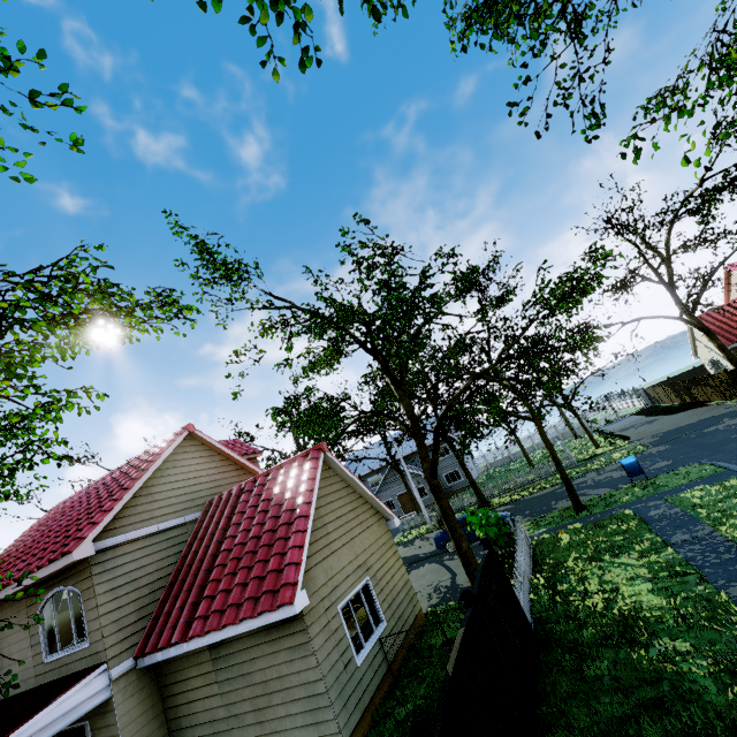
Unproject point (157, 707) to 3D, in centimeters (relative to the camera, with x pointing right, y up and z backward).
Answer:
(-537, -861, -936)

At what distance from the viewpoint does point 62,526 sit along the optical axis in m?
11.7

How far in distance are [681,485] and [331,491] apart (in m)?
14.6

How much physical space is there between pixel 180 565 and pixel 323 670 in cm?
577

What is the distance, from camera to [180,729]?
922cm

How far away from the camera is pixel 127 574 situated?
33.5ft

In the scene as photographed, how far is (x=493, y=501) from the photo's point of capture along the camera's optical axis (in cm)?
2894

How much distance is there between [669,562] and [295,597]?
9.83 meters

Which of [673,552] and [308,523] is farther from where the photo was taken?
[673,552]

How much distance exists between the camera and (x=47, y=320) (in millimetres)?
10703

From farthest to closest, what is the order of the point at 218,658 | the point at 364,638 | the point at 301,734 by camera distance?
the point at 364,638 > the point at 218,658 > the point at 301,734

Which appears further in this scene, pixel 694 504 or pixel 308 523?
pixel 694 504

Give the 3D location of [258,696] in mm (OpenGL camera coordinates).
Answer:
(-2527, -7529, -8469)

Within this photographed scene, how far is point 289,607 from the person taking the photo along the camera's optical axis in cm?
788

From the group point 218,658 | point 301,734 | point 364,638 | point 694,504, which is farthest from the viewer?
point 694,504

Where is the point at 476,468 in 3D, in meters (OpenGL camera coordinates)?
(14.04, -12.99, -48.06)

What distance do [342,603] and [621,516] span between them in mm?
11868

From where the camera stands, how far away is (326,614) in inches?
351

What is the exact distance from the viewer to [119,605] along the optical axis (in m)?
9.71

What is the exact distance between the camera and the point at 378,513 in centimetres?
1370

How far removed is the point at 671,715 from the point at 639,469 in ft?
48.3

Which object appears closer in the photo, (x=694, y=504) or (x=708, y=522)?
(x=708, y=522)

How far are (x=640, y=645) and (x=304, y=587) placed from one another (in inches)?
277
